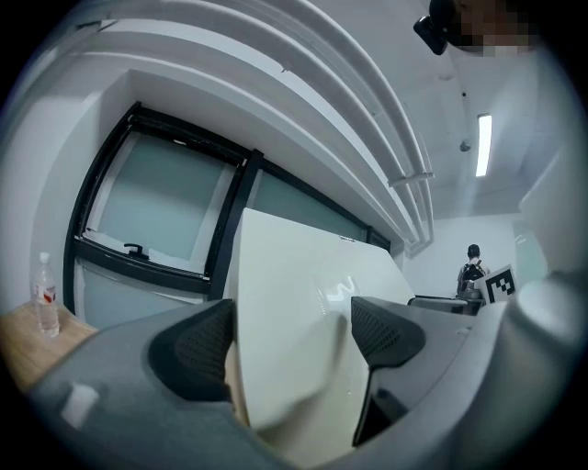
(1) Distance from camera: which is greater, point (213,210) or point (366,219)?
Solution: That would be point (366,219).
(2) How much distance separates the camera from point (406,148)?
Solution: I'd estimate 0.714 m.
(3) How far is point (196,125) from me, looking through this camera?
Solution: Around 0.626 m.
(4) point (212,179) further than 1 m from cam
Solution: No.
